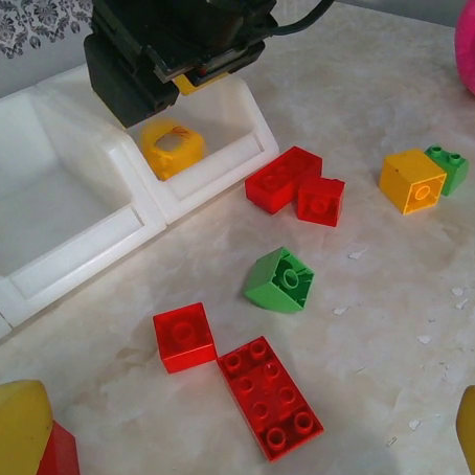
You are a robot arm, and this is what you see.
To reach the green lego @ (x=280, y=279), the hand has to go right.
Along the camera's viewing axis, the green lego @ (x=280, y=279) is 27.0 centimetres out.
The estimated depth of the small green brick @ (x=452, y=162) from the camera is 32.3 centimetres.
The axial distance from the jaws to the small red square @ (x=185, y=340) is 12.8 centimetres.
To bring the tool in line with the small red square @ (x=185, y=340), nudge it left.
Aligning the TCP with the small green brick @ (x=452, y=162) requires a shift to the right.
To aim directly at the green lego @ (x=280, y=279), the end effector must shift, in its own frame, down.
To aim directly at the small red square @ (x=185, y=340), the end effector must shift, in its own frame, down.
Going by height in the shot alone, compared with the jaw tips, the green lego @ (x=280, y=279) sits higher.
